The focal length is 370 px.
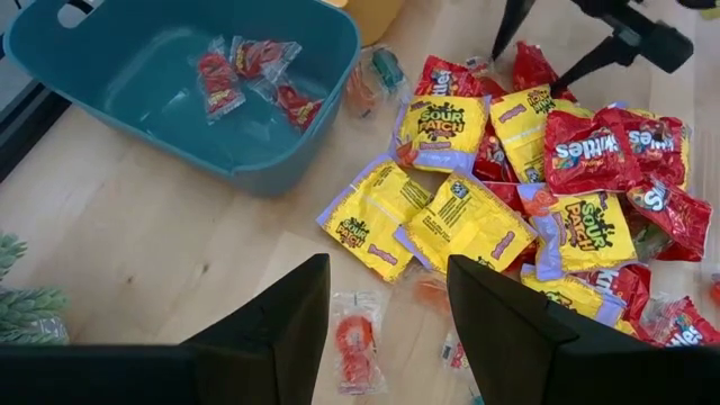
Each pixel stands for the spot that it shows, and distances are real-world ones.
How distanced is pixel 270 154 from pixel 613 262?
0.271m

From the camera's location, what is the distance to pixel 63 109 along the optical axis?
0.295 m

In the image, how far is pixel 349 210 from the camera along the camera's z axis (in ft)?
0.910

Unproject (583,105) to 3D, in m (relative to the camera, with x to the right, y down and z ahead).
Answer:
(0.218, -0.100, 0.358)

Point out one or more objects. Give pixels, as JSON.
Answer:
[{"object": "red ring sweet", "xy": [354, 342]}]

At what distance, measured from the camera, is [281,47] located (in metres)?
0.300

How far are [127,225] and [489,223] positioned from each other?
26.8 cm

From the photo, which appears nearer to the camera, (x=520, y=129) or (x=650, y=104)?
(x=520, y=129)

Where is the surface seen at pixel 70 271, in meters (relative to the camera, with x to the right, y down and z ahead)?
(-0.203, 0.045, 0.250)

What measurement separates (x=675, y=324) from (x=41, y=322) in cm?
40.5

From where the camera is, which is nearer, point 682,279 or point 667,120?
point 682,279

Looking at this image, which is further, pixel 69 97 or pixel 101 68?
pixel 101 68

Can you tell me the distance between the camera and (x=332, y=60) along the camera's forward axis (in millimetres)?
290

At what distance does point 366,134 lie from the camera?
0.317 metres

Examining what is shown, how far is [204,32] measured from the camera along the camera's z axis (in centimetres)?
32.5

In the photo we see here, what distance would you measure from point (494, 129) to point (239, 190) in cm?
21.0

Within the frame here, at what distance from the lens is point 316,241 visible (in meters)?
0.278

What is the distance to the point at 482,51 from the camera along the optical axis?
0.371 m
